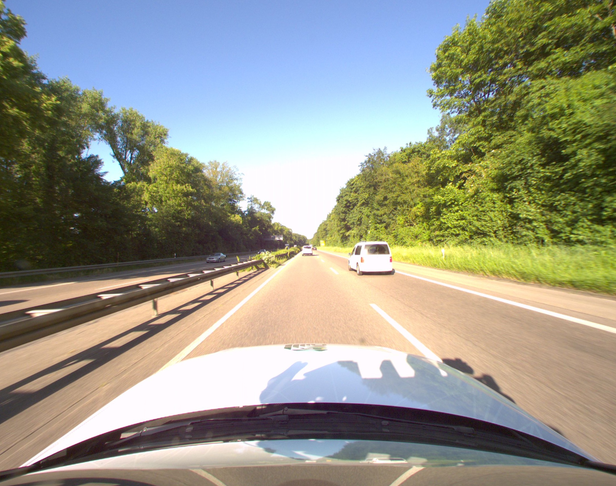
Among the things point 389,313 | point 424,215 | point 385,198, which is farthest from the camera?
point 385,198

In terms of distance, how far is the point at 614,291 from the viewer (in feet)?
23.9

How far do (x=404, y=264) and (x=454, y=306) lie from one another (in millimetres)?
14393

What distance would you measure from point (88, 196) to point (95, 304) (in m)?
20.6

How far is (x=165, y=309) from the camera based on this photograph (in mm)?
7207

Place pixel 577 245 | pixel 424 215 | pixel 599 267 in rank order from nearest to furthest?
pixel 599 267
pixel 577 245
pixel 424 215

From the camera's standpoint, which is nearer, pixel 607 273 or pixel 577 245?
pixel 607 273

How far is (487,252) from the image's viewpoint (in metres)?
13.8

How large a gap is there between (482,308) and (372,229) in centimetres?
4095

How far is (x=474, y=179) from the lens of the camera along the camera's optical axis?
20448 millimetres

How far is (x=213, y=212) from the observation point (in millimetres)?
46697

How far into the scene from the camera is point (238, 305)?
679cm

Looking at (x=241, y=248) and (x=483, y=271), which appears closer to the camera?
(x=483, y=271)

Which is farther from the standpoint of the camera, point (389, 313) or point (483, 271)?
point (483, 271)

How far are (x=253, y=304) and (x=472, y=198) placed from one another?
810 inches

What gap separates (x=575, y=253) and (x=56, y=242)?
3014cm

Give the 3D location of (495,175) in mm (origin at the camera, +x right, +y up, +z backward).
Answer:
(13299, 4694, -18721)

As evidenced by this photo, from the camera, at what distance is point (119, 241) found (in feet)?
81.6

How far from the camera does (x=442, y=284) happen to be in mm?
10019

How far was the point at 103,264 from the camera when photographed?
2084cm

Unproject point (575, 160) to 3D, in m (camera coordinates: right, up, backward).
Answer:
(11.85, 3.61, -11.77)

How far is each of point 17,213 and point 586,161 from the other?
98.4 feet

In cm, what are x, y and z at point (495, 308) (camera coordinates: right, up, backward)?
(440, -152, -617)
